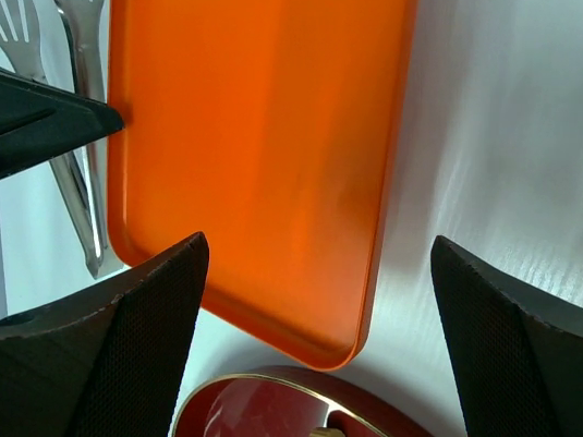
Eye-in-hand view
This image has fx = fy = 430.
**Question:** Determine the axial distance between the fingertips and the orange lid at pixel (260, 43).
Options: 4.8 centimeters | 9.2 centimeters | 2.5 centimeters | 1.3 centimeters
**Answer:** 9.2 centimeters

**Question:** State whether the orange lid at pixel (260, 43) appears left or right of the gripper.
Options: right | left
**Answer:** left

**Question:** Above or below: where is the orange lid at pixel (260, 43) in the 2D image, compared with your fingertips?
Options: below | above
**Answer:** above

